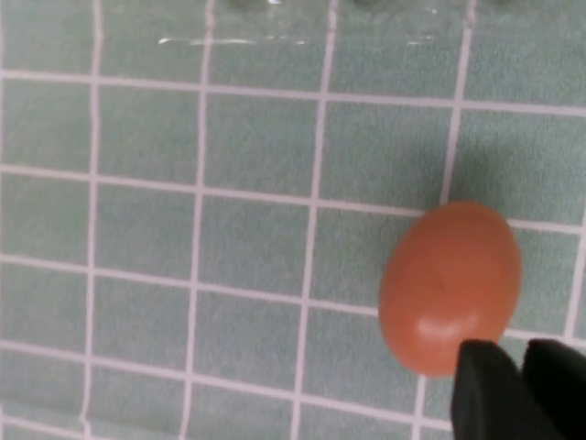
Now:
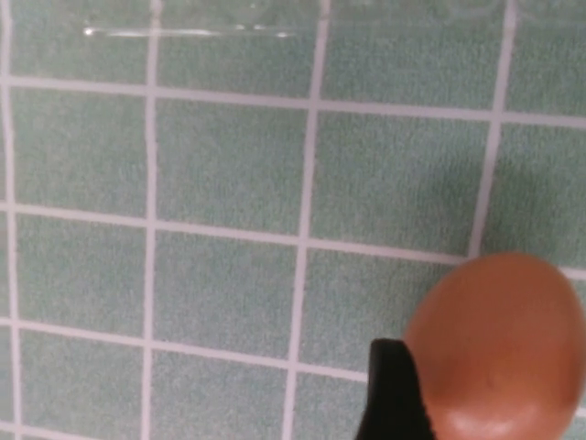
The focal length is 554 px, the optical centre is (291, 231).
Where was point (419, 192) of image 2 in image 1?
[402, 162]
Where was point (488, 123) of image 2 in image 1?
[451, 109]
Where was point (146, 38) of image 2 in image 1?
[202, 47]
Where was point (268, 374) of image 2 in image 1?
[286, 308]
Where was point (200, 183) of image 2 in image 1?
[237, 158]
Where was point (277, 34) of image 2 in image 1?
[297, 42]
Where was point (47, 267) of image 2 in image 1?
[118, 225]
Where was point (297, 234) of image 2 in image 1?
[309, 196]
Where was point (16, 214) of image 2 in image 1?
[98, 183]
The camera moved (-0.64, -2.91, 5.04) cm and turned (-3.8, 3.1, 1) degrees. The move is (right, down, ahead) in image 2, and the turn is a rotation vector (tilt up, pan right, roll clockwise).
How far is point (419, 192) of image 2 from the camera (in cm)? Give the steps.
Same point in image 1: (402, 162)
Lens distortion: small
With the camera's turn undone = (402, 162) rotated by (3.8, -3.1, -1) degrees = (371, 123)
Disparity in y = 123 - 192 = -69 px
Pixels from centre = 123 - 231 = -108 px
Depth = (focal length * move down - pixels from centre * move ahead) / disparity = (554 * (-2.91) - (-108) * 5.04) / (-69) = (-1612.14 - (-544.32)) / (-69) = -1067.82 / (-69) = 15.5 cm
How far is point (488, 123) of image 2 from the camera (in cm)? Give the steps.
Same point in image 1: (451, 109)
Lens distortion: small
With the camera's turn undone = (451, 109) rotated by (3.8, -3.1, -1) degrees = (419, 69)
Disparity in x = 419 - 488 = -69 px
Pixels from centre = 419 - 291 = 128 px
Depth = (focal length * move right - pixels from centre * move ahead) / disparity = (554 * (-0.64) - 128 * 5.04) / (-69) = (-354.56 - 645.12) / (-69) = -999.68 / (-69) = 14.5 cm
